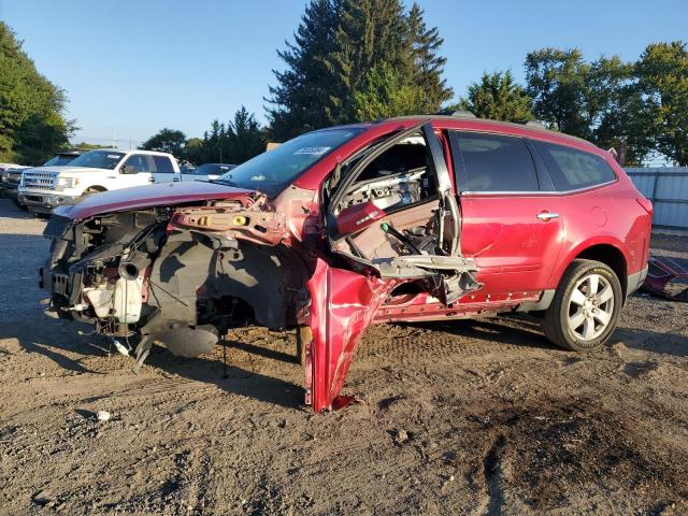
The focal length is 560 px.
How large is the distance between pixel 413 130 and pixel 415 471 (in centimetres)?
246

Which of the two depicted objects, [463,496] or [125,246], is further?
[125,246]

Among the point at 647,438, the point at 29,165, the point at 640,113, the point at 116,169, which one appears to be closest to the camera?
the point at 647,438

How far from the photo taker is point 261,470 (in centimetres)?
304

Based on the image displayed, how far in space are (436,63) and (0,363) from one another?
46.6 m

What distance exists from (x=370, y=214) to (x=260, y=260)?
907 millimetres

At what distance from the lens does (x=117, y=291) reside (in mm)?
3865

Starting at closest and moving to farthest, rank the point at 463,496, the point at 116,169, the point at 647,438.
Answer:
1. the point at 463,496
2. the point at 647,438
3. the point at 116,169

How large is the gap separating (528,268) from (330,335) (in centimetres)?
213

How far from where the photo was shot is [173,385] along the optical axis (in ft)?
13.6

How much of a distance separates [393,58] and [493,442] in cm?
4311

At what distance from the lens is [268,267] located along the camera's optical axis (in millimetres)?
4145

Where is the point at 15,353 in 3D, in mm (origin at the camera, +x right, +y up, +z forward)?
(-2776, -804, 4734)

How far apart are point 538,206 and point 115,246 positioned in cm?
343

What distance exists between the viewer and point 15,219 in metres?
15.0

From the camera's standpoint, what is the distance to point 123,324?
12.9ft

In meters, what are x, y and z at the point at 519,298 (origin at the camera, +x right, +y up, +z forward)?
(1.55, -0.36, 4.95)

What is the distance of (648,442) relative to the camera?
11.3 ft

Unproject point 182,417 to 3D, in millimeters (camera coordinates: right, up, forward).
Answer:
(-1047, -1033, 3623)

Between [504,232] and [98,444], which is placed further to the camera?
[504,232]

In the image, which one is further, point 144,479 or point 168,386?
point 168,386

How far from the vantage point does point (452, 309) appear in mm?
4660

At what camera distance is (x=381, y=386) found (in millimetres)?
4203
